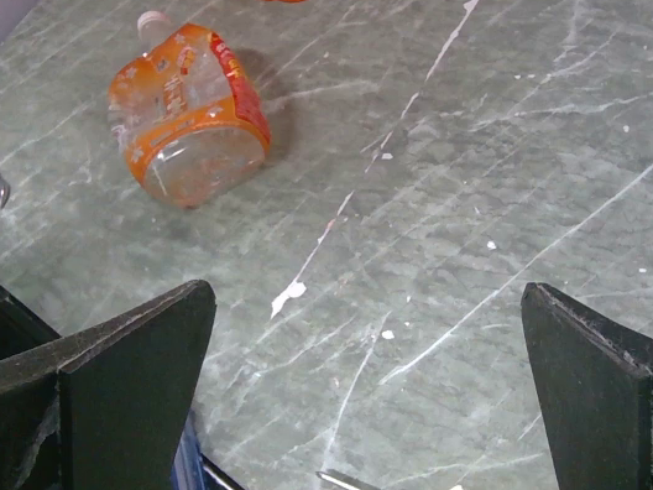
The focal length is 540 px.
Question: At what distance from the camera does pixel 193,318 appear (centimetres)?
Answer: Close to 14.2 centimetres.

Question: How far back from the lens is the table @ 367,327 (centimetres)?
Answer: Depth: 37.5 centimetres.

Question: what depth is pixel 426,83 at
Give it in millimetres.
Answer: That's 435 millimetres.

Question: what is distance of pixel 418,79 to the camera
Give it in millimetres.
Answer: About 439 millimetres from the camera.

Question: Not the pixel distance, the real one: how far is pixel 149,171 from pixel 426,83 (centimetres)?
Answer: roughly 22.9 centimetres

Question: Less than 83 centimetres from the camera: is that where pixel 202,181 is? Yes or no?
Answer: yes

